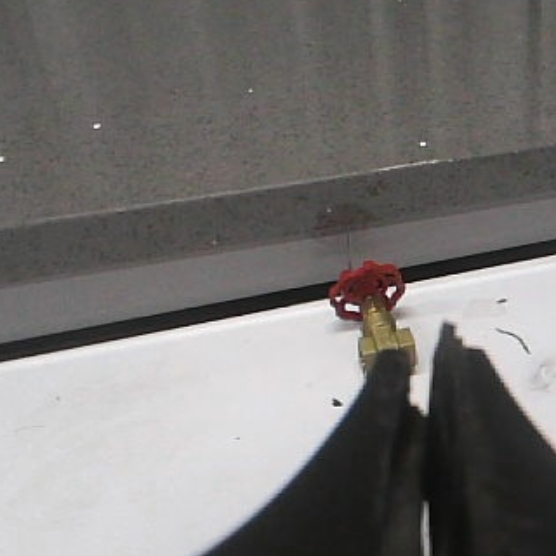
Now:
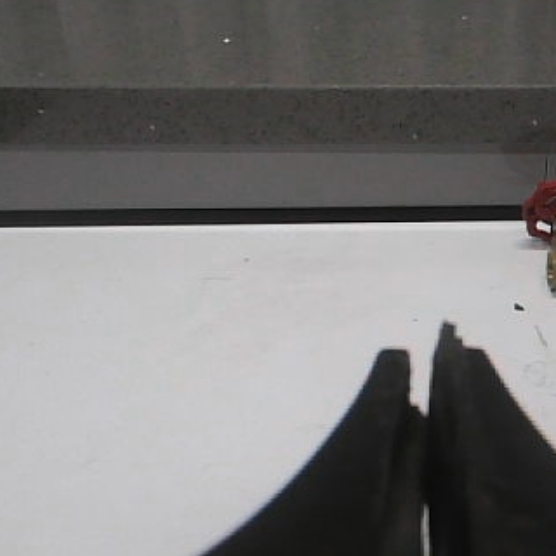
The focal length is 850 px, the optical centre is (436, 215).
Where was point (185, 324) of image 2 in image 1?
[2, 492]
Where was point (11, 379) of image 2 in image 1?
out of view
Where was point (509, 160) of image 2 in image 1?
[311, 246]
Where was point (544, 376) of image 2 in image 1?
hidden
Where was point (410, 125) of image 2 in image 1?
[208, 232]
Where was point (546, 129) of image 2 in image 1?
[341, 214]
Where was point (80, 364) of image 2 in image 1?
out of view
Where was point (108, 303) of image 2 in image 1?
out of view
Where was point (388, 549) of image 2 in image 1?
on the gripper
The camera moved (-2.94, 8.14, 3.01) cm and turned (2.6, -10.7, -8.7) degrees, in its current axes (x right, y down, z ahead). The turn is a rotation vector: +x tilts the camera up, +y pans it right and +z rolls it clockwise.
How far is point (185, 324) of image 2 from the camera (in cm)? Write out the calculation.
Same point in image 1: (2, 492)
Lens distortion: small
Corrected for the turn = (2, 492) rotated by (-2.6, 10.7, 8.7) degrees = (146, 459)
Shift in y = 459 − 324 = 135 px
Pixels from centre = 459 − 215 = 244 px
Depth = (focal length × move down − pixels from centre × move ahead) ÷ shift = (850 × 8.14 − 244 × 3.01) ÷ 135 = (6919 − 734.44) ÷ 135 = 6184.56 ÷ 135 = 45.8 cm
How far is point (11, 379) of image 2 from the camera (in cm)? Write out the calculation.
Same point in image 1: out of view, so can't triangulate
Estimated depth ≈ 41.9 cm
